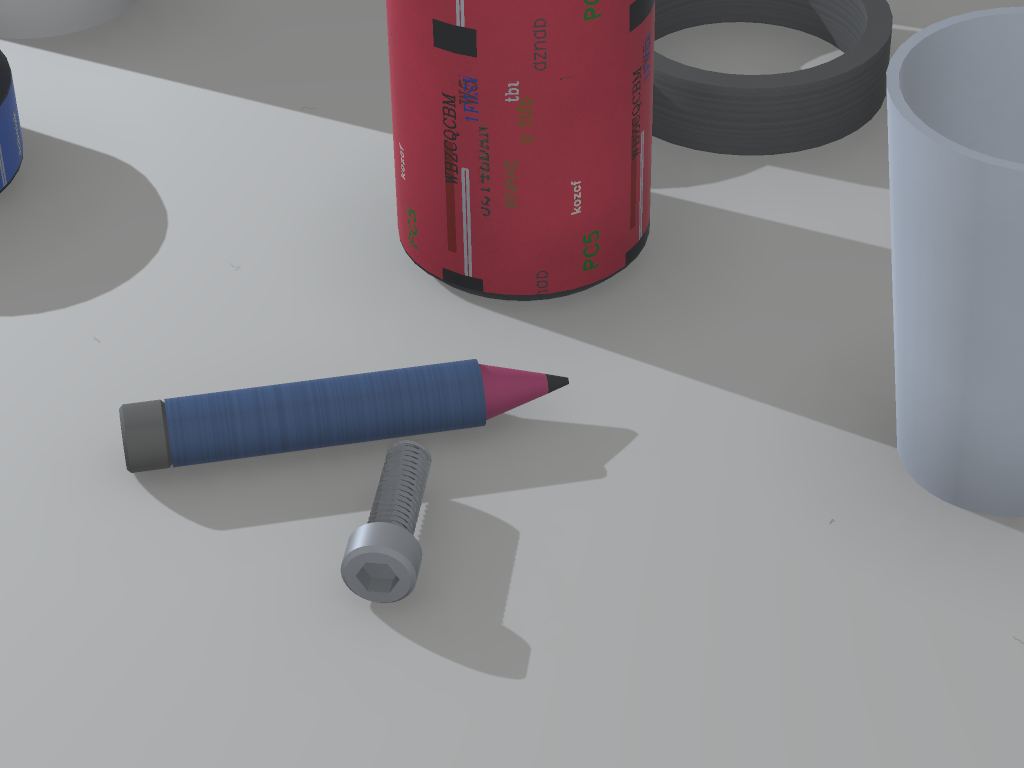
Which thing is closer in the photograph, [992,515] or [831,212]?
[992,515]

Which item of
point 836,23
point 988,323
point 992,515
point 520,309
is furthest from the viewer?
point 836,23

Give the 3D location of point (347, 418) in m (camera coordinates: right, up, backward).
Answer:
(-0.043, -0.009, -0.621)

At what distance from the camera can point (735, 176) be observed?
733mm

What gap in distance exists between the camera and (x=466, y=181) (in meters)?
0.657

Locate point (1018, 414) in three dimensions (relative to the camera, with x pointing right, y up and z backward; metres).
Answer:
(0.123, -0.007, -0.581)

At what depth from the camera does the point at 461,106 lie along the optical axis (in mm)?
643

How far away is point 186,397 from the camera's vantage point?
621 mm

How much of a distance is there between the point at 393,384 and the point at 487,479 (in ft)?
0.114

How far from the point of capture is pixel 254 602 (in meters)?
0.585

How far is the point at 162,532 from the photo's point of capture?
606 millimetres

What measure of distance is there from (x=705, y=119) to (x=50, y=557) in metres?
0.255

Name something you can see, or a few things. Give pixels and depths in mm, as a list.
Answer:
- bolt (390, 529): 578 mm

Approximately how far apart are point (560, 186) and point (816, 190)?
4.15 inches

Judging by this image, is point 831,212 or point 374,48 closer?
point 831,212

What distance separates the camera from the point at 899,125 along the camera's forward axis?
55.4cm

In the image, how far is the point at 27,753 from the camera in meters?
0.546

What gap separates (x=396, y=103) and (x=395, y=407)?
0.312 ft
